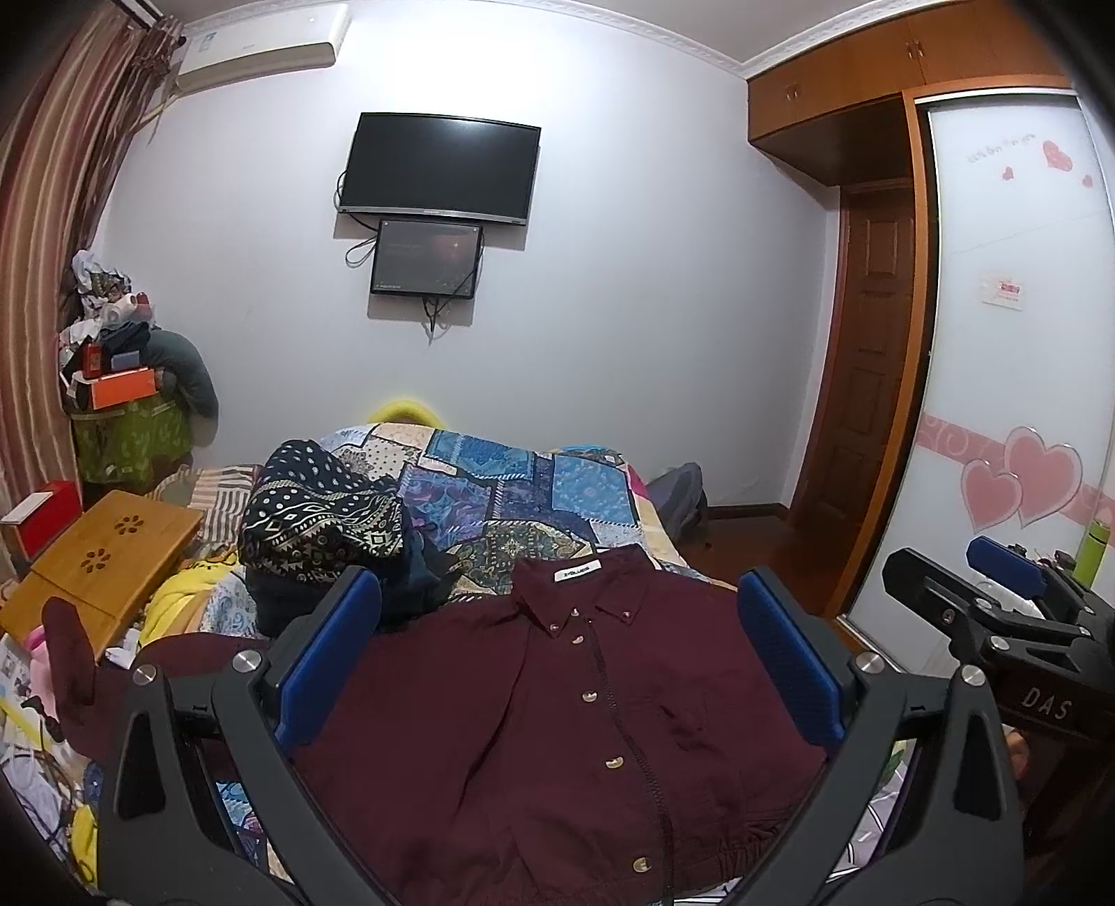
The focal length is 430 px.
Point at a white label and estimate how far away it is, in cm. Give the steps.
Position in the image: (586, 567)
Opposite edges: (554, 577), (601, 564)
Size in the image = √((601 − 554)² + (577 − 564)²) = 49 px
True size ≈ 6.6 cm
Distance = focal length × true size / size in the image = 430 × 6.6 / 49 = 57.9 cm
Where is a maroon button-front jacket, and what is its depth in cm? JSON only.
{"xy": [590, 737], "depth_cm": 27.6}
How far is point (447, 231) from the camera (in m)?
1.390
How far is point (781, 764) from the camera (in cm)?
21.8
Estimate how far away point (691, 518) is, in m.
1.835
